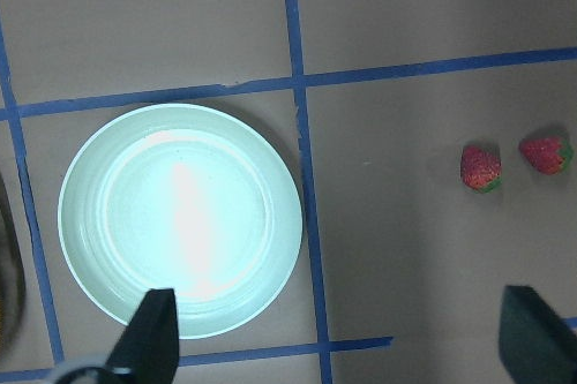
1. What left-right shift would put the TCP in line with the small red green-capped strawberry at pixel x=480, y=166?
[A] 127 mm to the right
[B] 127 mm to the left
A
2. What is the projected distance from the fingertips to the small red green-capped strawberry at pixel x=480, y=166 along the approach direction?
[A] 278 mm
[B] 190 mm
A
